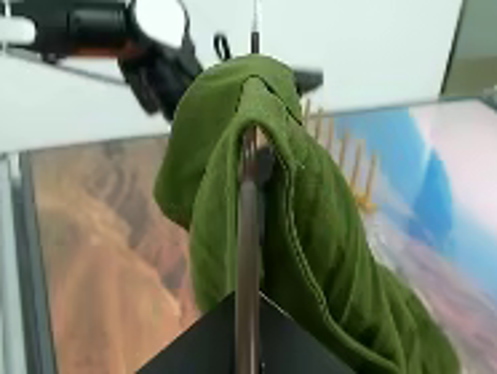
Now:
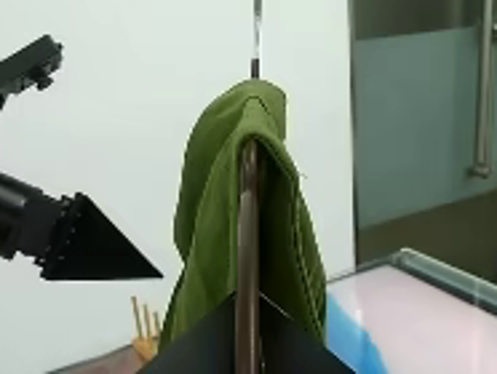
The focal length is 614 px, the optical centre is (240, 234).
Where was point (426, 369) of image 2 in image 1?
[489, 206]
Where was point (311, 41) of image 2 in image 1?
out of view
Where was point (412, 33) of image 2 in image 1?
out of view
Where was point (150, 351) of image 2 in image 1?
hidden
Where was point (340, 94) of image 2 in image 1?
out of view
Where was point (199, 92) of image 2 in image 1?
out of view
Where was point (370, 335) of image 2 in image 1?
[441, 164]
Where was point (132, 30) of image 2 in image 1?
out of view
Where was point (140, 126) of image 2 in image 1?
out of view
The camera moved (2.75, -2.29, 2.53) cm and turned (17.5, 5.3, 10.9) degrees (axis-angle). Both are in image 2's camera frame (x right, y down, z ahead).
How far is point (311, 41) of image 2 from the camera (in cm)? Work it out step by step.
In image 1: out of view, so can't triangulate
Estimated depth ≈ 114.9 cm
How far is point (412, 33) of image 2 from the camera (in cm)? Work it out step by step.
In image 1: out of view, so can't triangulate
Estimated depth ≈ 186.2 cm
